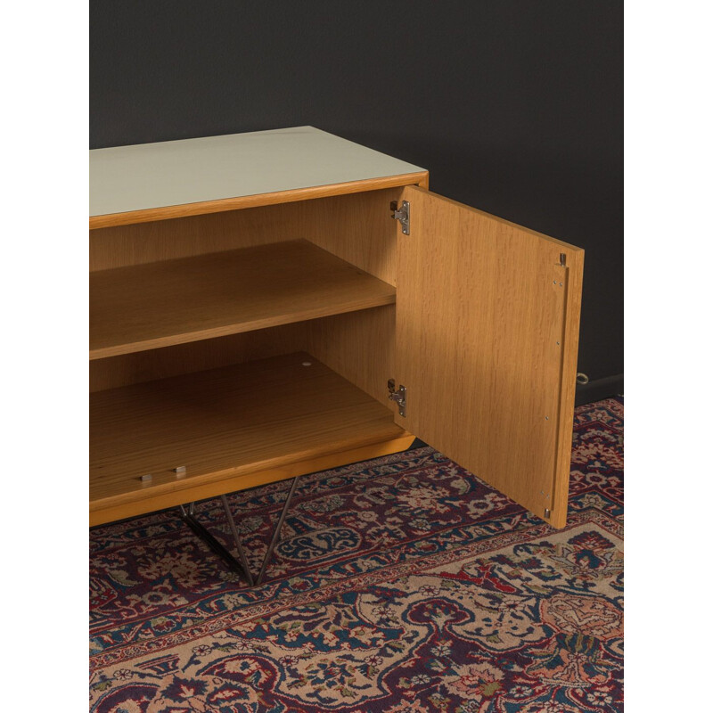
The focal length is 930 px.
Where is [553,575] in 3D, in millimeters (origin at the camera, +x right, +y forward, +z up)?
(491, 2312, -544)

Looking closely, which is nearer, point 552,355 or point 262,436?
point 552,355

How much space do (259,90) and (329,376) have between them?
733mm

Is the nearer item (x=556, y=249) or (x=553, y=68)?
(x=556, y=249)

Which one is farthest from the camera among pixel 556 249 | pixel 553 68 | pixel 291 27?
pixel 553 68

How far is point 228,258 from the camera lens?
2270mm

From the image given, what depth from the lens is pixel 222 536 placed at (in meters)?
2.48

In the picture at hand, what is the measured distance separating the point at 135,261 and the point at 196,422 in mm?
430

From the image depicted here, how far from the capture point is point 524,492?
1.69 meters

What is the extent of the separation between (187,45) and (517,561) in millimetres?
1507

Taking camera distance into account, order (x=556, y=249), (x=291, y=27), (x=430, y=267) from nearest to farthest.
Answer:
(x=556, y=249), (x=430, y=267), (x=291, y=27)

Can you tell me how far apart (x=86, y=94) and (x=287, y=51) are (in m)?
2.08

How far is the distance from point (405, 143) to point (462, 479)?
100 centimetres

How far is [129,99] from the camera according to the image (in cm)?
216

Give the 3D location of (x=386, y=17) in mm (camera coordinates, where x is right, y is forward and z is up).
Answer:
(78, 2432, 887)

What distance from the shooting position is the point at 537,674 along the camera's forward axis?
195 centimetres

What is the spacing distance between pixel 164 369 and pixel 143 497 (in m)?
0.60

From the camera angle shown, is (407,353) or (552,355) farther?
(407,353)

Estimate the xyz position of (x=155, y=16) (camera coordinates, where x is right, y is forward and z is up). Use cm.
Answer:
(-46, 213, 78)

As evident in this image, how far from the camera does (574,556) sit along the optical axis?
7.86 ft

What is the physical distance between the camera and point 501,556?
2.39 meters

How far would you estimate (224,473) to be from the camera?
1.90 m

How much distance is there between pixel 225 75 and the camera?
2.26 m
